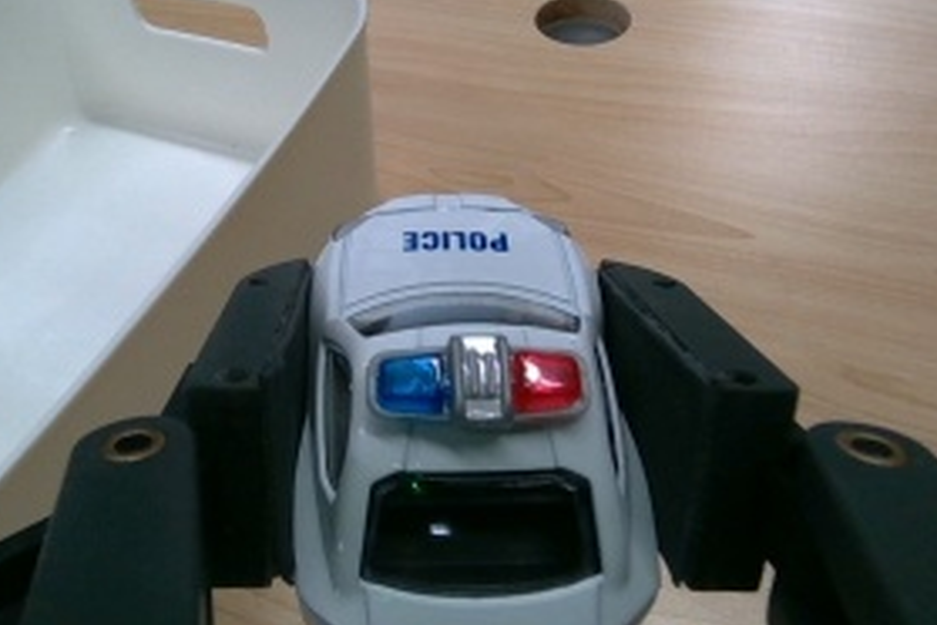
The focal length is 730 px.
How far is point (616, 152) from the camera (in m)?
0.320
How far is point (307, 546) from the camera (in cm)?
7.9
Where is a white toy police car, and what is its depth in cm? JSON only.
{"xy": [478, 572], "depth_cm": 7.3}
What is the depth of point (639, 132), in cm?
32.6
